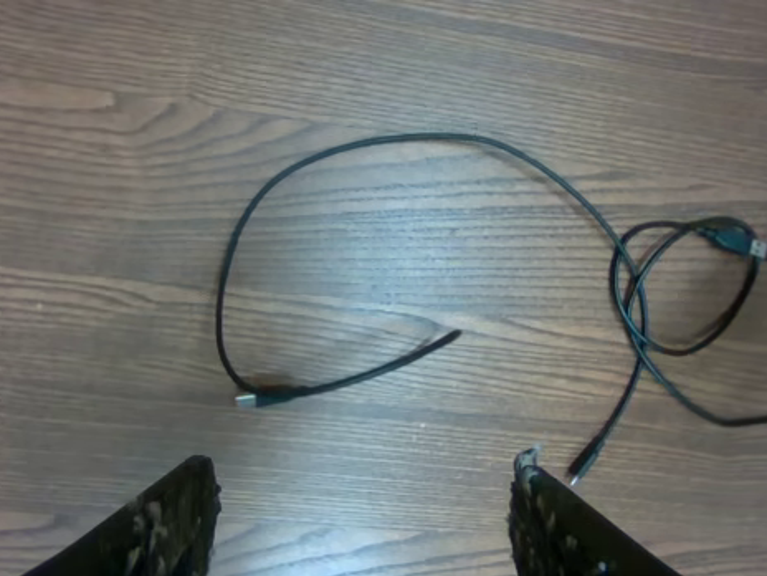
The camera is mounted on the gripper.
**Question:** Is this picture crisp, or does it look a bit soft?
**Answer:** A bit soft and slightly blurry

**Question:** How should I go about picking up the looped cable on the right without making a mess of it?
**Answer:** Lift it gently and ease the loops apart before pulling, so that they don't tighten into a knot.

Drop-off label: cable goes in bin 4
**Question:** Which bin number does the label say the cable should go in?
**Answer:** Bin 4

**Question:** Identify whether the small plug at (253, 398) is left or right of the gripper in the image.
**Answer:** To grasp the small plug at (253, 398), the jaws have to slide left.

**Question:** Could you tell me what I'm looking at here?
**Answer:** Black cables with metal-tipped connectors lie on a brown wood-grain surface, with two dark gripper fingers at the bottom edge.

